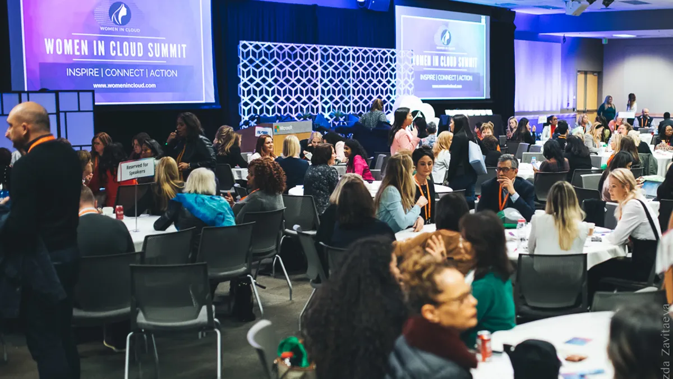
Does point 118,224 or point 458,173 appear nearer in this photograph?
point 118,224

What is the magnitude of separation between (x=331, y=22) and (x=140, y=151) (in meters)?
7.73

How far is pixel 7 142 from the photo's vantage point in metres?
8.74

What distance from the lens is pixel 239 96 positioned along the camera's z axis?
1307 cm

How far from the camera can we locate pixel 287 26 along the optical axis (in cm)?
1394

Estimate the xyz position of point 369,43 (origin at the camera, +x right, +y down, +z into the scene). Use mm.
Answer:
(746, -3260, 15734)

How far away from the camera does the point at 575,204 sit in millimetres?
4633

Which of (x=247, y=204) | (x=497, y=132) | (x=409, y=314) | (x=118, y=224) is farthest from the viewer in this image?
(x=497, y=132)

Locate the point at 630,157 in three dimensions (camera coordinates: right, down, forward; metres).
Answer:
(2.74, -0.30, 6.57)

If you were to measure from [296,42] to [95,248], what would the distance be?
10351mm

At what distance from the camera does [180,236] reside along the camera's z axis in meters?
4.77

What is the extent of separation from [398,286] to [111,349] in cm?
334

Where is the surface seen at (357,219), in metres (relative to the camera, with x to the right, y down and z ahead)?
(0.13, 0.19, 4.33)

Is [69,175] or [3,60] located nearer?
[69,175]

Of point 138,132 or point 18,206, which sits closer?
point 18,206

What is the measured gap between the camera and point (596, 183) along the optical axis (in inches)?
312

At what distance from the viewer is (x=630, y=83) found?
25594 mm

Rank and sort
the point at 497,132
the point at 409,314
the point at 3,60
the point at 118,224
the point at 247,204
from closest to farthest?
the point at 409,314
the point at 118,224
the point at 247,204
the point at 3,60
the point at 497,132

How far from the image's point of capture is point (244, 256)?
204 inches

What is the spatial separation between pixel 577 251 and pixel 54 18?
27.6 feet

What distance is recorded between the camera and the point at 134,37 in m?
11.1

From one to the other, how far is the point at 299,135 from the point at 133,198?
19.4ft

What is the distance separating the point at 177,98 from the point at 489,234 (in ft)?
31.6
